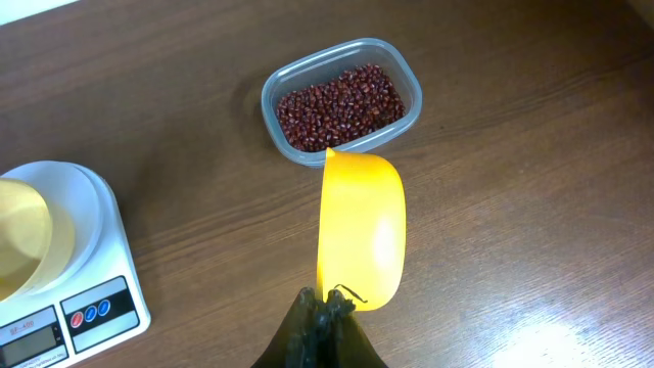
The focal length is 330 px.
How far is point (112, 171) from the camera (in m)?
0.402
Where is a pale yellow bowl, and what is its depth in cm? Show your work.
Location: (37, 230)
Endpoints: (37, 191), (37, 290)
Size in the image = 290 - 191 = 99 px
Actual size ≈ 9.5 cm
Distance = focal length · actual size / size in the image = 330 · 9.5 / 99 = 31.7 cm
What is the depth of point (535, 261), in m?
0.361
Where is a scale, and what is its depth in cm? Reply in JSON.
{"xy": [64, 322], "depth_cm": 33.2}
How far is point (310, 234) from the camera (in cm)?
37.4
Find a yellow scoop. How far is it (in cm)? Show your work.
Location: (362, 236)
Endpoints: (320, 228), (405, 233)
Size in the image = √((405 - 320)² + (233 - 228)²) = 85 px
Actual size ≈ 2.6 cm
Distance = focal length · actual size / size in the image = 330 · 2.6 / 85 = 10.1 cm
